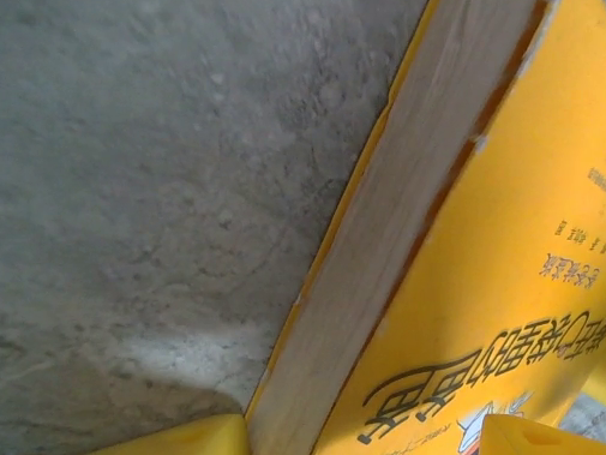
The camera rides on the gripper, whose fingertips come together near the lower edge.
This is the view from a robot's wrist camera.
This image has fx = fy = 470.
[request] fingertips to the book at (520, 196), forward component along the tool axis only? Use inches.
[reply] About 0.5 inches
[request] camera image wise should i go up or down to be aiming at the book at (520, 196)
[reply] Up
[request] Would you need to slide right to line up with the book at (520, 196)?
[reply] Yes
